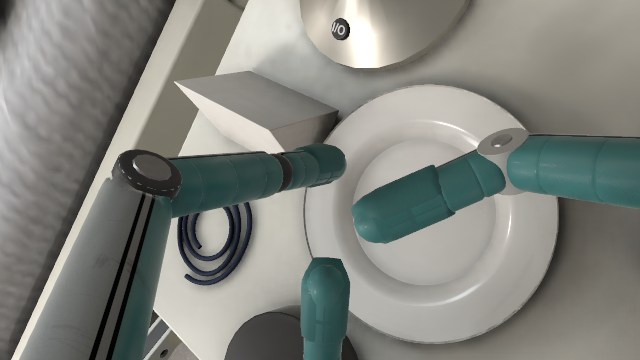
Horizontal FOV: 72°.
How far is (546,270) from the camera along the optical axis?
22.1 centimetres

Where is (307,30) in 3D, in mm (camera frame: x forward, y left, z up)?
(312, 9, 106)

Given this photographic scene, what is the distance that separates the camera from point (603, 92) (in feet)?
0.753

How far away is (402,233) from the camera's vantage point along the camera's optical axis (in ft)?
0.391

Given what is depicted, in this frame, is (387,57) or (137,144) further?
(137,144)

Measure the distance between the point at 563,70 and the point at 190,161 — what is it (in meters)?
0.217

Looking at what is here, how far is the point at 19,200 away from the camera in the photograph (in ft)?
2.473

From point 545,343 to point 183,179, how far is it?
0.718ft

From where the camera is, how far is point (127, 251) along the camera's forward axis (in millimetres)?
73

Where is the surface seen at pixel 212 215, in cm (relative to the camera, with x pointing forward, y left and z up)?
(35.4, 8.6, -2.9)

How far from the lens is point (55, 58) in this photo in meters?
0.691

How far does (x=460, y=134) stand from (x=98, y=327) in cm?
22.6

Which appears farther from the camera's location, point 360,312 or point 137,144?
point 137,144

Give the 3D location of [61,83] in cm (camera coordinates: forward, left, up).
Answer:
(70.4, 41.3, 15.4)

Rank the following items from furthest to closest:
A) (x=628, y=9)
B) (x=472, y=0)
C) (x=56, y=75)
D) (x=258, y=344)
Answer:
(x=56, y=75)
(x=258, y=344)
(x=472, y=0)
(x=628, y=9)

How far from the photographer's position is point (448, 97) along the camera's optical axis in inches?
9.97

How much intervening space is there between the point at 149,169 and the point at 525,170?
0.281 ft

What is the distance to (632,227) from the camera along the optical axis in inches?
8.63

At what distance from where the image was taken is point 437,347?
261mm

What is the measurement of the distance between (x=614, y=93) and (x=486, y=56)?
0.226ft

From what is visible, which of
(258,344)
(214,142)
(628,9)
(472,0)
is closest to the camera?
(628,9)

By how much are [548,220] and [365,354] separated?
0.139 metres

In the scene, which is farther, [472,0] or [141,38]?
[141,38]
